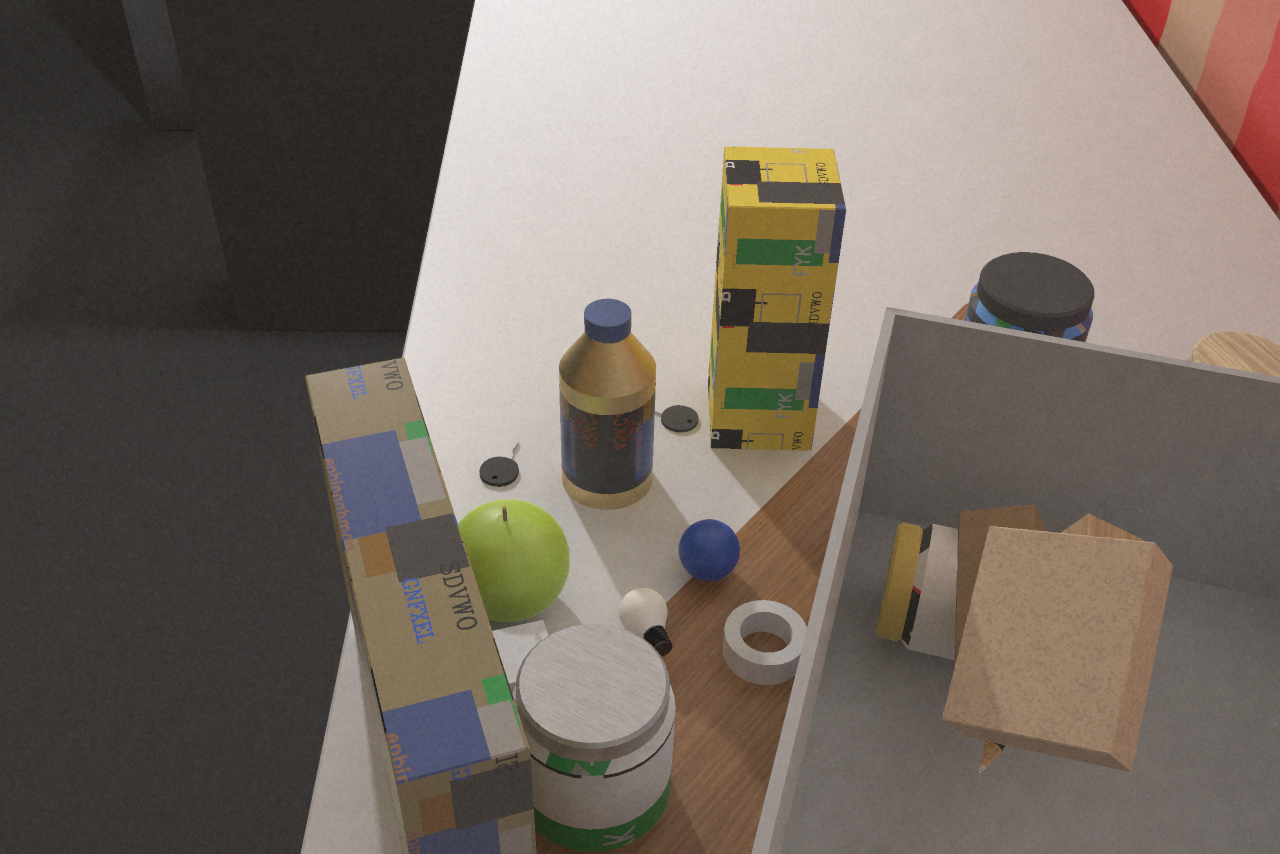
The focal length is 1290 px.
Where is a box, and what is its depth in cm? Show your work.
Location: (773, 295)
Endpoints: (766, 449), (787, 148)
Apparent span = sqrt((787 - 766)^2 + (449 - 148)^2) = 302 px
Real span: about 21.6 cm
Distance from the camera = focal length * real span / apparent span = 1290 * 21.6 / 302 = 92.3 cm
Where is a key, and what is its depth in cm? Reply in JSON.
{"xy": [501, 467], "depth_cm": 91.0}
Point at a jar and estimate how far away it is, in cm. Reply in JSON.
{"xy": [596, 735], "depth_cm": 63.1}
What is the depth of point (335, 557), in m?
1.761
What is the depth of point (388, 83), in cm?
185.1
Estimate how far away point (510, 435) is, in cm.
94.1
